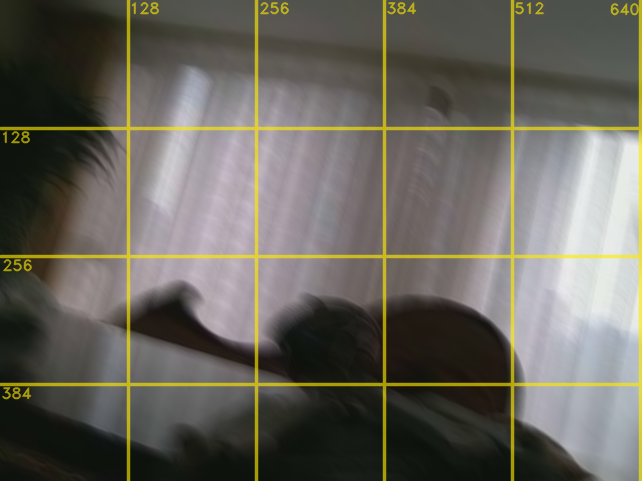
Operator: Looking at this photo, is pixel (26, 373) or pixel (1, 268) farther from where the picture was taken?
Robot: It's pixel (1, 268).
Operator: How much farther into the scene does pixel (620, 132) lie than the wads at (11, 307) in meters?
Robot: It's 1.91 metres deeper.
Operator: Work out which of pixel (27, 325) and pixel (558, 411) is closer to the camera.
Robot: Closer: pixel (27, 325)
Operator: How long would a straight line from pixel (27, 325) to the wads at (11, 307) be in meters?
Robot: It's about 0.03 metres.
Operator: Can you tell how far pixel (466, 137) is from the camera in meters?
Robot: It's about 2.67 metres away.
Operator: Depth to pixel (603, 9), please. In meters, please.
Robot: Close to 1.88 metres.
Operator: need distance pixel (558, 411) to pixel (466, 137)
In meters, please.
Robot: About 1.42 metres, straight-line.
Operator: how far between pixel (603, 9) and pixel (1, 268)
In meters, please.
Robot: About 2.86 metres apart.
